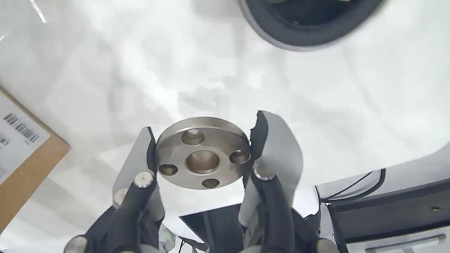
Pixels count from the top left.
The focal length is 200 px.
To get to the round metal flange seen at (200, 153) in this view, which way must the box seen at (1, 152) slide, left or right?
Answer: Right
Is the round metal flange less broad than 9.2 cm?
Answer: Yes
